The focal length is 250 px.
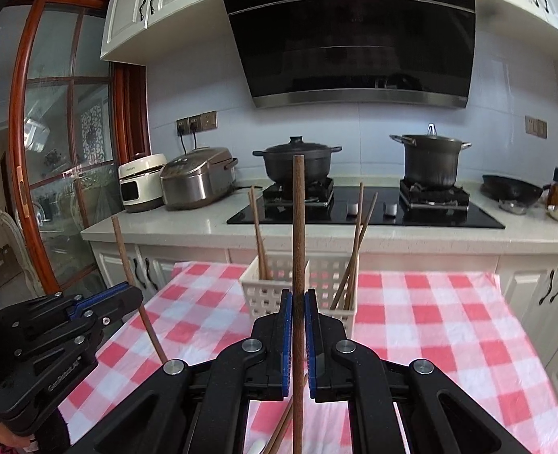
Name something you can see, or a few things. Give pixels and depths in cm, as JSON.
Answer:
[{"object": "checked tablecloth", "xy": [436, 333], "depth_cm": 33.7}]

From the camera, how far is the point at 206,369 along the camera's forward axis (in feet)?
0.236

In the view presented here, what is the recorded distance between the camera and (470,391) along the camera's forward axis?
0.689 ft

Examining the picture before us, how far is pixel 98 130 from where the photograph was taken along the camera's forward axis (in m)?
1.108

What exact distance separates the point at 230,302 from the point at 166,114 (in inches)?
46.94

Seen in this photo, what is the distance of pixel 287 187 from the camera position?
805 millimetres

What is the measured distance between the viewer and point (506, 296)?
475mm

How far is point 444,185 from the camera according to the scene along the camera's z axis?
63.8 centimetres

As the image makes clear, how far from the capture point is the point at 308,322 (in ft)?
0.313

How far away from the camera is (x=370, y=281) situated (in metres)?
0.523

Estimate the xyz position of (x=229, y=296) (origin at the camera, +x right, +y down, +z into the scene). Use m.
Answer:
(-0.111, 0.153, 0.530)

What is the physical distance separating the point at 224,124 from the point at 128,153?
64.5cm

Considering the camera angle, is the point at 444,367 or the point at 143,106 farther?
the point at 143,106

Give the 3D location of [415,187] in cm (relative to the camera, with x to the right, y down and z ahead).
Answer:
(41.3, -12.6, 67.4)

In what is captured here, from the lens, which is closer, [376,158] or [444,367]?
[444,367]

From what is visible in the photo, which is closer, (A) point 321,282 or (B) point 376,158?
(A) point 321,282

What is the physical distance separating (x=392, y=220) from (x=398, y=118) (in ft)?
1.966

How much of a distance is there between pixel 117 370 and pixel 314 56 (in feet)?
3.514
